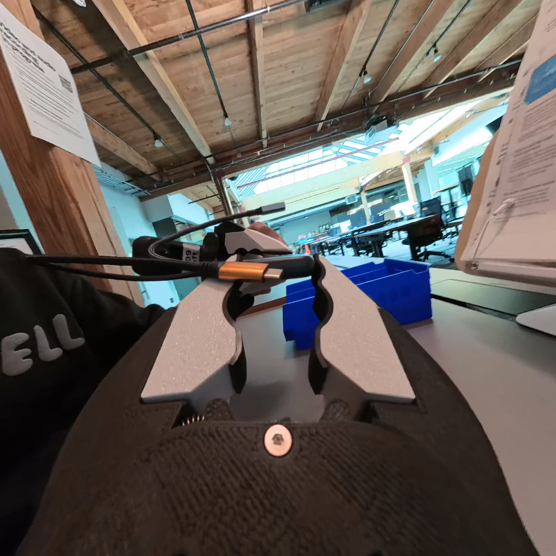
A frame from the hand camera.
Depth to point (226, 71), please. (in centimetres)
It's roughly 321 cm from the lens.
Tell me the distance from the viewpoint to point (294, 336). (in centimetres)
Estimated at 46 cm.
Not the pixel distance, the real one: how far is point (452, 243) from point (226, 71) (centimetres)?
Best guess: 498 cm.
In terms of distance from the camera, by what margin does point (19, 4) exceed point (178, 383) (centimetres)?
74 cm farther.
Report the depth value at point (150, 147). (in centimetres)
437 cm, roughly.
Guess how far point (452, 243) is from the lens. (in centimetres)
The depth is 472 cm.
Does the gap between the lens and point (483, 47) exceed 900 cm? (yes/no)
No
